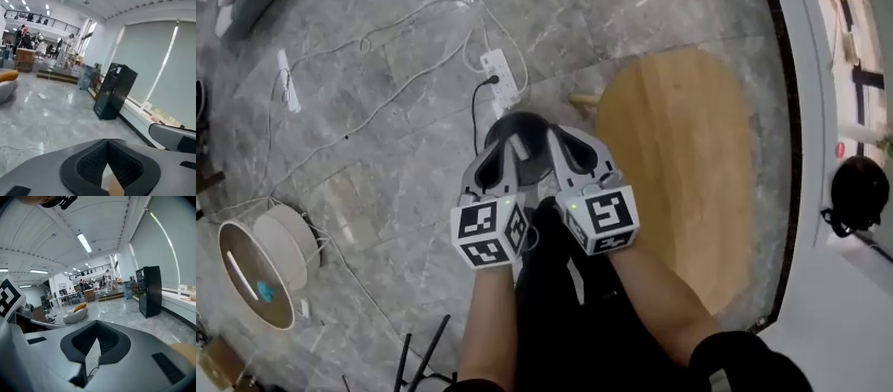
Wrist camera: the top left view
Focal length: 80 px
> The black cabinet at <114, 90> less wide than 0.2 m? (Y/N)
N
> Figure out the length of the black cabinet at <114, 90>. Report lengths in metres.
1.03 m
